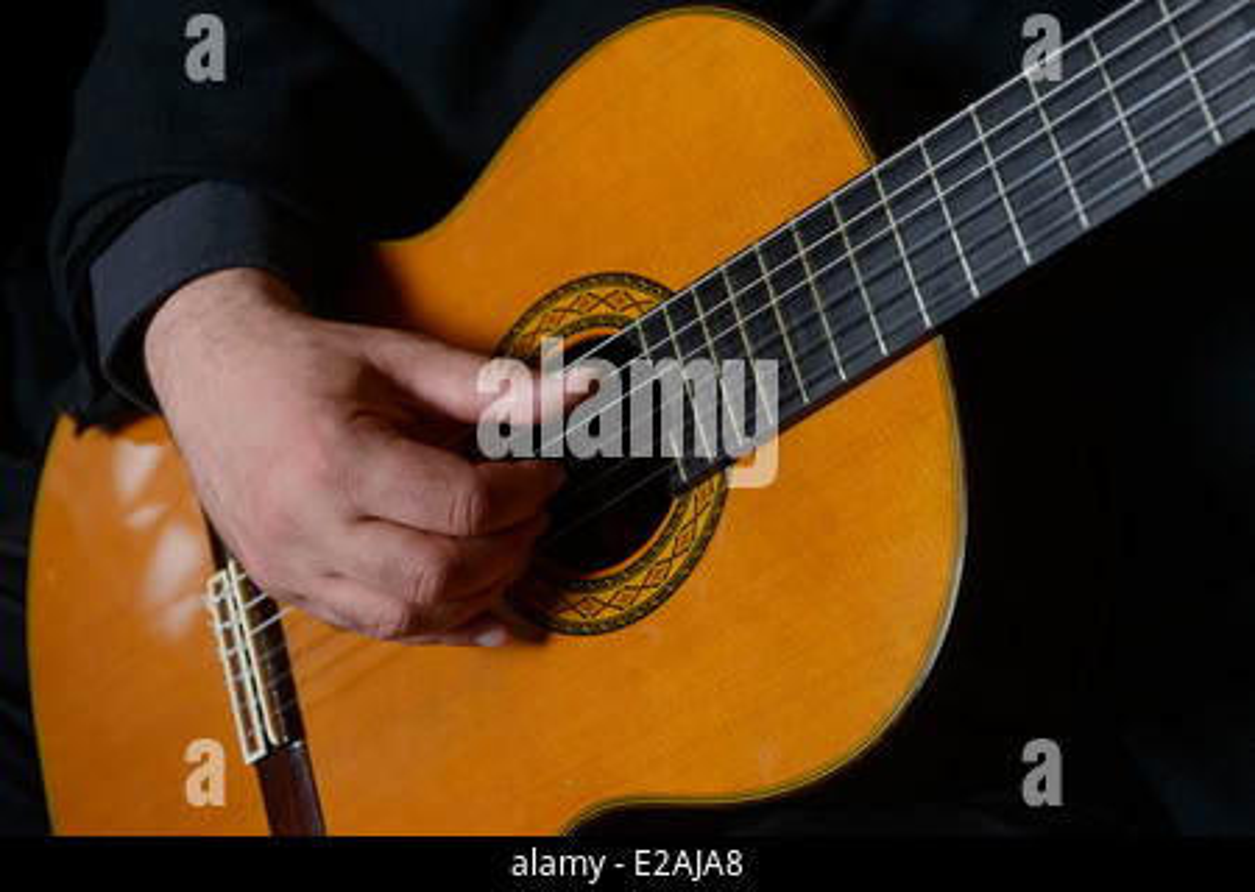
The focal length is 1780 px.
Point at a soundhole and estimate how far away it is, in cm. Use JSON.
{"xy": [609, 478], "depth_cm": 64.0}
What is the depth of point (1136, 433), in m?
0.611
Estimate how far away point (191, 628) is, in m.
0.752
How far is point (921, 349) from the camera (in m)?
0.554
